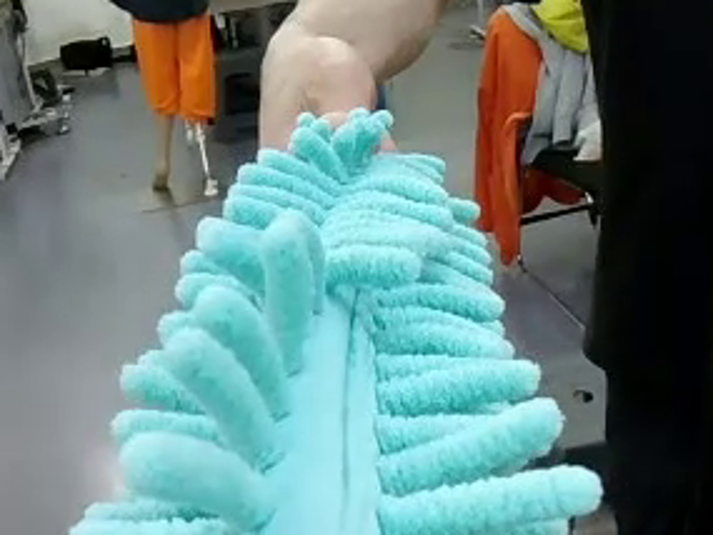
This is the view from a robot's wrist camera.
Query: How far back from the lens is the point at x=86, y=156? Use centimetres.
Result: 423.1
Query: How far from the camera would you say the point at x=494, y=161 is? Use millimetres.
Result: 2495
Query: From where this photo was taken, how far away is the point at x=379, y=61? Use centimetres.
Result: 55.8
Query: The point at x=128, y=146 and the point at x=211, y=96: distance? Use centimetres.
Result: 93.4
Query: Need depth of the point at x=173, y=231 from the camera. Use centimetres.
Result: 333.2
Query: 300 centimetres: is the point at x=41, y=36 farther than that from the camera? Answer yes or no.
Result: yes
